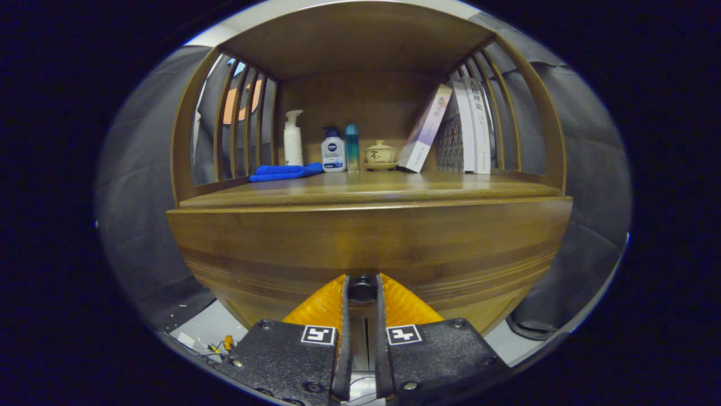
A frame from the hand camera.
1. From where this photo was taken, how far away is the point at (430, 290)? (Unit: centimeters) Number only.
14.5
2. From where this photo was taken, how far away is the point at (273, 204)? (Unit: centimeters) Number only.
14.2
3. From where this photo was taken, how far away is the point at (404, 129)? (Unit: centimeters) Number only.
45.4
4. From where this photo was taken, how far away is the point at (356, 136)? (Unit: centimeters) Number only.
43.7
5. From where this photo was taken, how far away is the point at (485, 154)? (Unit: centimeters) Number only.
30.2
